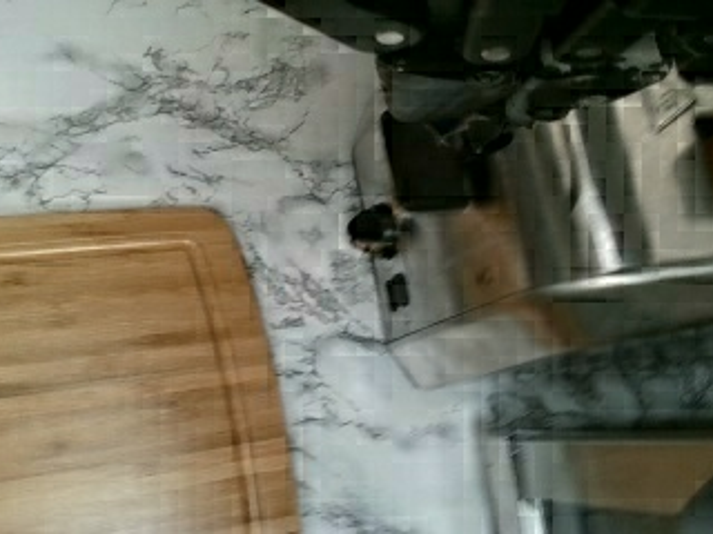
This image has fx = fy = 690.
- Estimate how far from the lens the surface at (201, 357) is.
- The depth is 33.4 centimeters.
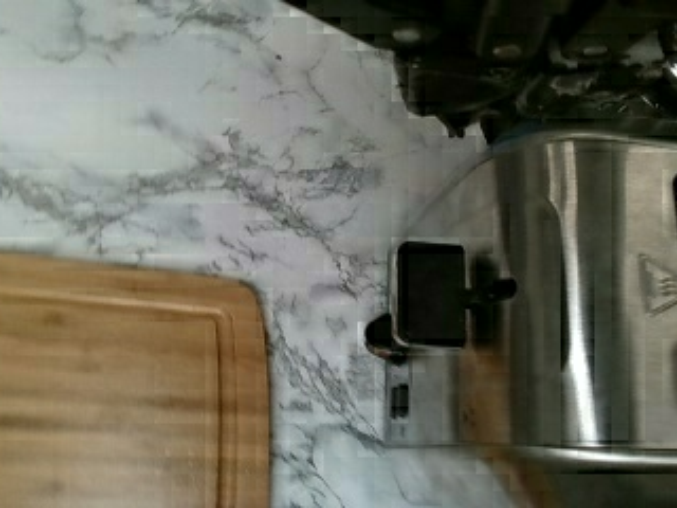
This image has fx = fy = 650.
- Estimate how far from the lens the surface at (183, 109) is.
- The depth is 40.7 centimeters.
